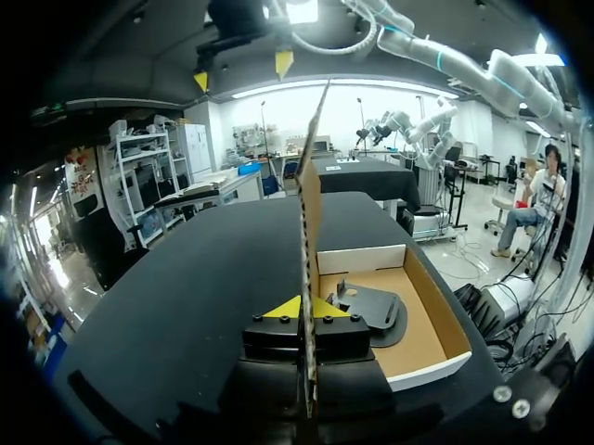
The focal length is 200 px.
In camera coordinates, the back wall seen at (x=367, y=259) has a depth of 0.29 meters.
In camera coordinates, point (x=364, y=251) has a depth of 0.29 meters.
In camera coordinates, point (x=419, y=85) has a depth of 3.04 meters.
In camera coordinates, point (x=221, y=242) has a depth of 0.46 meters.
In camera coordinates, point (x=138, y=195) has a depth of 1.95 meters.
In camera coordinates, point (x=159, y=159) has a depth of 2.54 meters.
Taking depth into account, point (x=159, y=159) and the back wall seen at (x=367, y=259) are 3.68 meters apart.
